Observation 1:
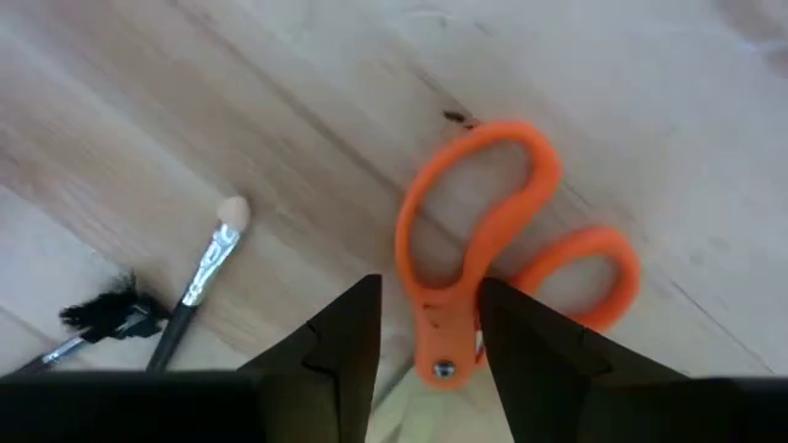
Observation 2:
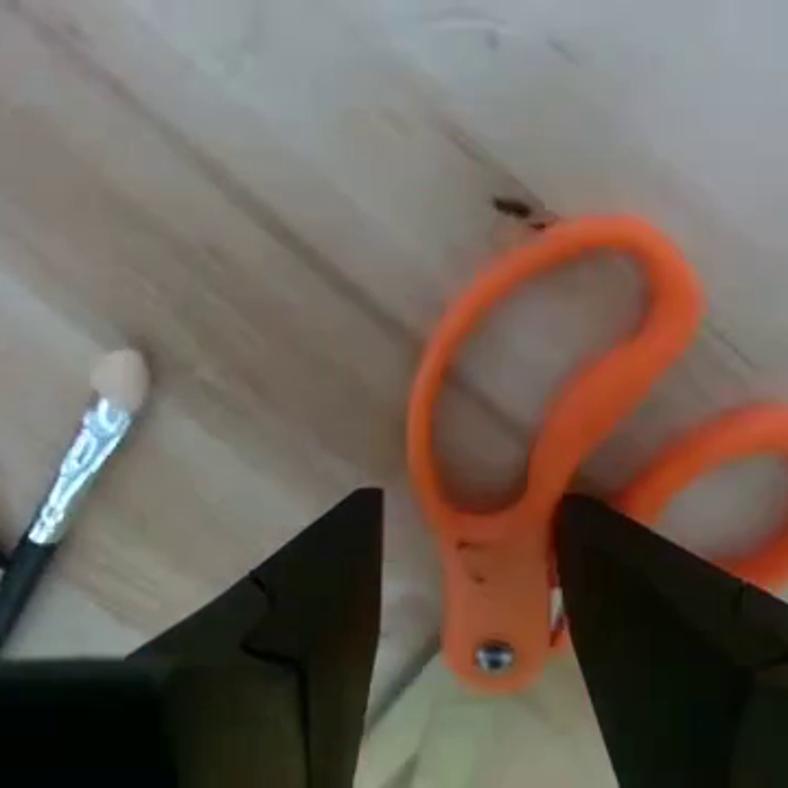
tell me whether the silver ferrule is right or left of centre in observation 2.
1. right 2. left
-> 2.
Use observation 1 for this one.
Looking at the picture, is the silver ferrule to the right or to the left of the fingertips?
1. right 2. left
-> 2.
